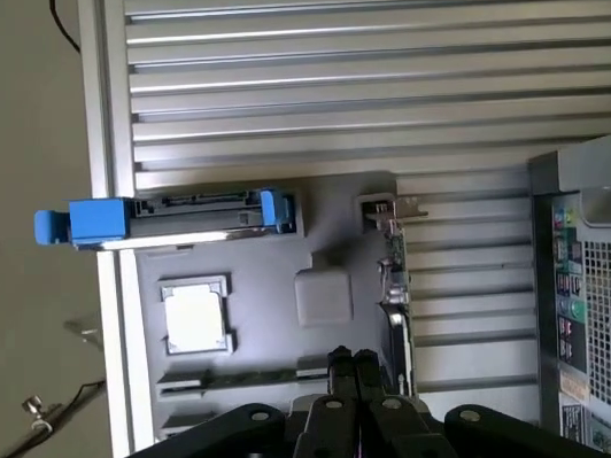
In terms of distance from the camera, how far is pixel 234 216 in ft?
0.716

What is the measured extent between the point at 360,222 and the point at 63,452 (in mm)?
1313

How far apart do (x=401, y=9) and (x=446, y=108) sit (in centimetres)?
8.9

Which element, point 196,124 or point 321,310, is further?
point 196,124

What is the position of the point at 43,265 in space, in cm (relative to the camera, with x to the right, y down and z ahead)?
(-72.3, 10.2, 125.2)

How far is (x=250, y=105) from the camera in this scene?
0.375m

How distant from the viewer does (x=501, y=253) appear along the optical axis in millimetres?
371

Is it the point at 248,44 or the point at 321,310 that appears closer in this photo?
the point at 321,310

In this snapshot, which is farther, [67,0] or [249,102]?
[67,0]

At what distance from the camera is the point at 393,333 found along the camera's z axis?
292 millimetres

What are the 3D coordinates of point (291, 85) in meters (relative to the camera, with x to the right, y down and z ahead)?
(-0.012, -0.118, 0.376)

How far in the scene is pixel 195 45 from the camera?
377 millimetres

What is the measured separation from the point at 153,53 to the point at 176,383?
0.268 meters

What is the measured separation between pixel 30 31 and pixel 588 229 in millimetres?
1457

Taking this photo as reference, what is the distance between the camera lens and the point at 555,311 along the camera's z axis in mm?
352

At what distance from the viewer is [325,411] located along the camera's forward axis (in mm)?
105

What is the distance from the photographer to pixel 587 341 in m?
0.312

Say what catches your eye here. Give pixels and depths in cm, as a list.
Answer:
- blue caddy (180, 218): 22.0 cm
- thin edge-on strip (238, 377): 36.7 cm
- square silver CPU (194, 317): 35.5 cm
- holder (325, 295): 22.8 cm
